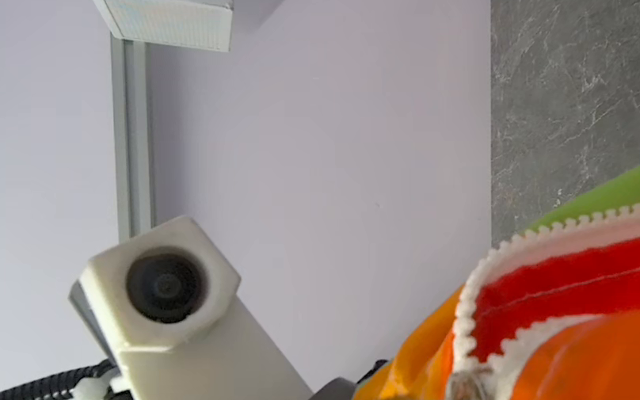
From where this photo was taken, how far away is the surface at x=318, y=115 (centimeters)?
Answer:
67
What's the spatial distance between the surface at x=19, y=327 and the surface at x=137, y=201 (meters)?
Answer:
0.15
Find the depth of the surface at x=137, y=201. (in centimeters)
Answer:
63
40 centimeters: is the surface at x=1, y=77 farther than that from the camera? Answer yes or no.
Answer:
yes
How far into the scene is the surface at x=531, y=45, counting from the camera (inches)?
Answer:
21
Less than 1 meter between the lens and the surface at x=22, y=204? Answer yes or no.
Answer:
yes
